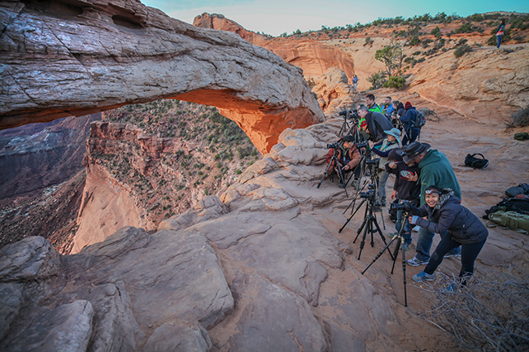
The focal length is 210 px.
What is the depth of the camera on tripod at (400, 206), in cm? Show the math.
Edges: (390, 204), (411, 206)
Physical size across the line of sight ~ 31.9 cm
Size in the image = sqrt((411 - 390)**2 + (206 - 204)**2) = 21 px
Distance from the camera = focal length * physical size / size in the image = 210 * 31.9 / 21 = 319.0 cm
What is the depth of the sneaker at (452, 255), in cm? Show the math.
Edges: (444, 255), (461, 256)
Physical size across the line of sight ~ 32.1 cm
Size in the image = sqrt((461 - 444)**2 + (256 - 255)**2) = 17 px
Distance from the camera = focal length * physical size / size in the image = 210 * 32.1 / 17 = 396.5 cm
